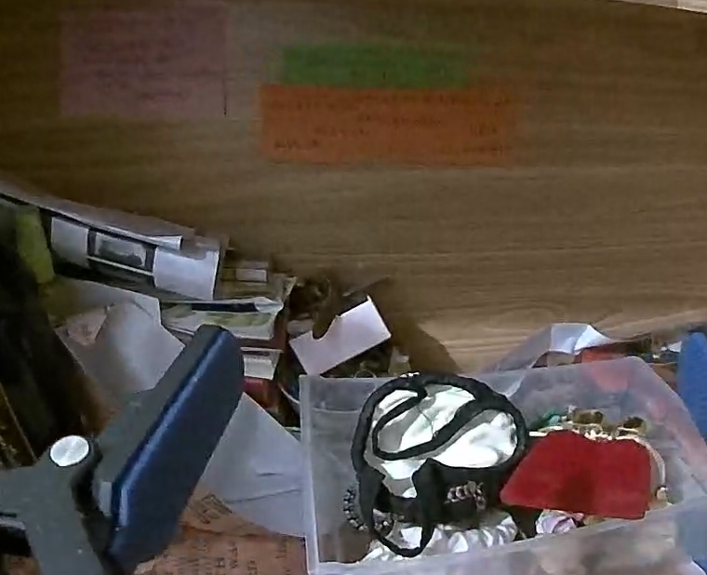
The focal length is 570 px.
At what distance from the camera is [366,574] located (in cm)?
24.6

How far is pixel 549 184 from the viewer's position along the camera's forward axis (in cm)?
46.9

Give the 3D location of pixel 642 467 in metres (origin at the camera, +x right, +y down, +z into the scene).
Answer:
(0.160, 0.113, 0.291)

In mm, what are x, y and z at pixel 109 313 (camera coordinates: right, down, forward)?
(-153, 21, 334)

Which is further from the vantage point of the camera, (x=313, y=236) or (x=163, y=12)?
(x=313, y=236)

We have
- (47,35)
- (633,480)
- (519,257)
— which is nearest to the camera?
(633,480)

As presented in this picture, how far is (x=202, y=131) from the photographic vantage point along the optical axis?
438 mm

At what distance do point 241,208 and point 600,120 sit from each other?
12.52 inches

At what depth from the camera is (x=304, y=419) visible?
34.4 centimetres

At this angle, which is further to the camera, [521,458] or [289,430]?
[289,430]

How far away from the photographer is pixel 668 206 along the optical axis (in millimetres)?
483

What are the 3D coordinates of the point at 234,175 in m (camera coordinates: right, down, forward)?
(-0.099, -0.088, 0.455)

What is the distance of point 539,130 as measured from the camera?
0.45 metres

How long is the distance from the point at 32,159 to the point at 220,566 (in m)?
0.35

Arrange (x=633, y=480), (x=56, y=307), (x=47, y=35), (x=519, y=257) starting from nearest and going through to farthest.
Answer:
1. (x=633, y=480)
2. (x=56, y=307)
3. (x=47, y=35)
4. (x=519, y=257)

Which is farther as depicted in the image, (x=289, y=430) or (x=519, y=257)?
(x=519, y=257)

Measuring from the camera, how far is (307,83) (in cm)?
42.6

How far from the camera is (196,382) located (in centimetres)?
9.9

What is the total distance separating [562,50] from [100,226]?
1.236ft

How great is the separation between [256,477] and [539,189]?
0.33m

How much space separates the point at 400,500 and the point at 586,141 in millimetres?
344

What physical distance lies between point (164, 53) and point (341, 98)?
15.0 cm

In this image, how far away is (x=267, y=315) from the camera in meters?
0.39
